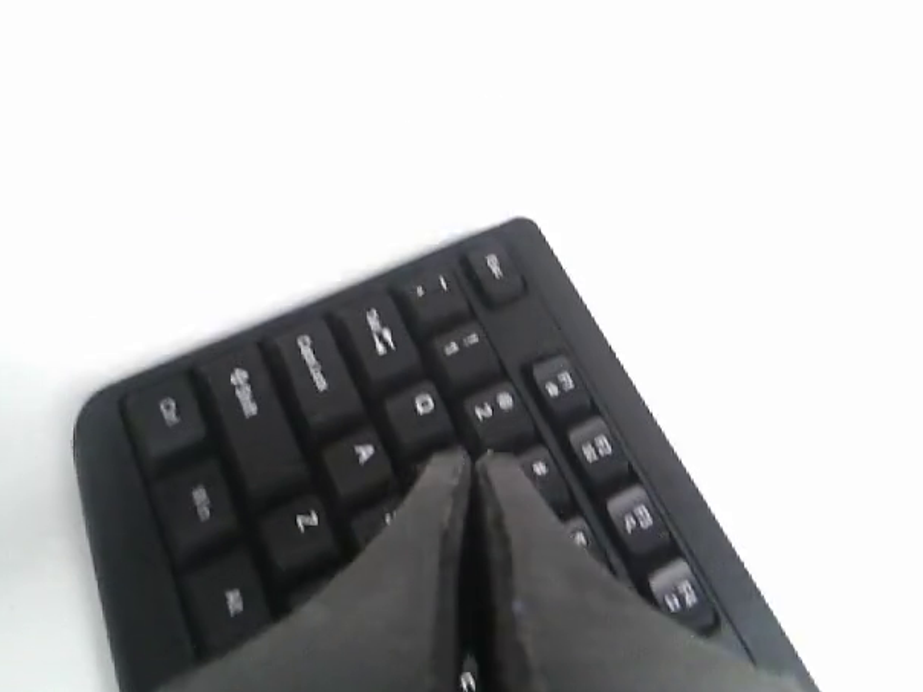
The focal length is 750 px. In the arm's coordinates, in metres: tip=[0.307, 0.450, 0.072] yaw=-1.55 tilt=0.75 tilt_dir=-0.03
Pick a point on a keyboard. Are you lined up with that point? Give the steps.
Keyboard: at (243, 465)
Spot straight below the gripper: (444, 586)
Error right in the picture ≈ -0.051 m
Error up in the picture ≈ 0.026 m
Picture right, in the arm's axes = (cos(yaw), sin(yaw)) = (cos(-1.55), sin(-1.55)) = (0.021, -1.000)
Picture up, in the arm's axes = (-sin(yaw), cos(yaw)) = (1.000, 0.021)
Move = error right * picture right + error up * picture up = -0.051 * (0.021, -1.000) + 0.026 * (1.000, 0.021) = (0.025, 0.052) m
New position = tip + move = (0.307, 0.450) + (0.025, 0.052) = (0.332, 0.502) m
Distance to move = sqrt(0.025^2 + 0.052^2) = 0.058 m
Lined up (within 0.02 m)? 0.058 >= 0.02, so no
